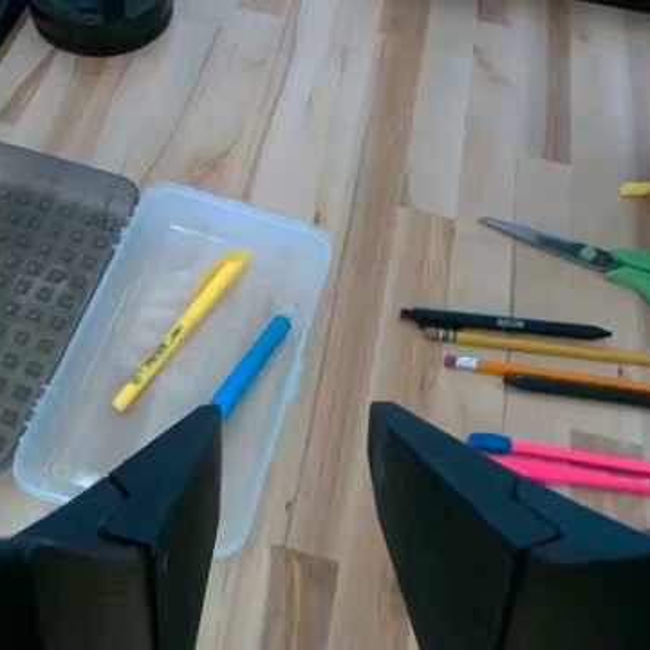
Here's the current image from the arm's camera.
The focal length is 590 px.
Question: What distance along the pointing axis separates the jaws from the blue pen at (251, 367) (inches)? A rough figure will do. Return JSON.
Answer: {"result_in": 10}

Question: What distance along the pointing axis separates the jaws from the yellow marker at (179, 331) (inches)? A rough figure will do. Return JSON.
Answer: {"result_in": 10}

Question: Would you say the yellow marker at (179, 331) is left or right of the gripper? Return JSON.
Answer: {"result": "left"}

